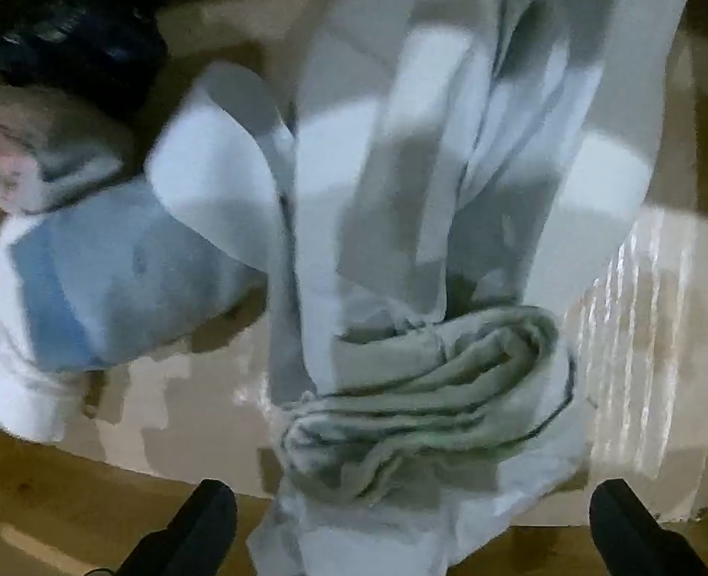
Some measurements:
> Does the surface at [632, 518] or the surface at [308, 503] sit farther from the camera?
the surface at [308, 503]
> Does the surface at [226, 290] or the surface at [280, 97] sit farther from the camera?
the surface at [280, 97]
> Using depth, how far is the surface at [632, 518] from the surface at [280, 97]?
17.6 centimetres
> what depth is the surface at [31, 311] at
11.4 centimetres
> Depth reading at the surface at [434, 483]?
10.0 centimetres
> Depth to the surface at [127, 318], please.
11.9 centimetres
